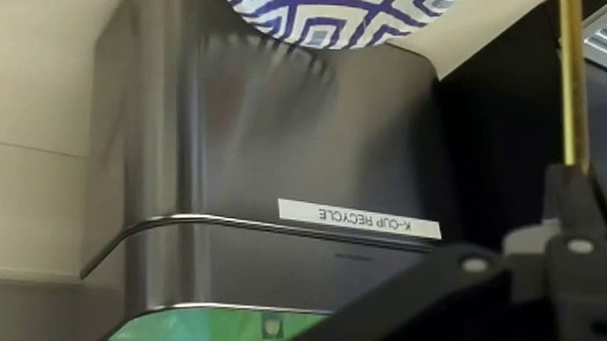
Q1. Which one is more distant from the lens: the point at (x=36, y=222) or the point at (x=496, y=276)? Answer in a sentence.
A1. Comparing how far the point at (x=36, y=222) and the point at (x=496, y=276) are from the camera, the farther is the point at (x=36, y=222).

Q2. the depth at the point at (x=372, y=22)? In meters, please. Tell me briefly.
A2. The point at (x=372, y=22) is at a depth of 0.477 meters.

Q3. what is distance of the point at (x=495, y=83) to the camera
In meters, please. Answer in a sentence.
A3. From the viewpoint of this photo, the point at (x=495, y=83) is 0.539 meters away.

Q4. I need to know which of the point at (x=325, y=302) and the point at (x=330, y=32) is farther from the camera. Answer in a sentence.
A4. Ranking the point at (x=325, y=302) and the point at (x=330, y=32) by depth, the farther comes out as the point at (x=330, y=32).

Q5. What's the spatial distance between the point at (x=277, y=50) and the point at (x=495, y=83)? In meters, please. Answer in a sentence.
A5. The 3D distance between the point at (x=277, y=50) and the point at (x=495, y=83) comes to 0.170 meters.

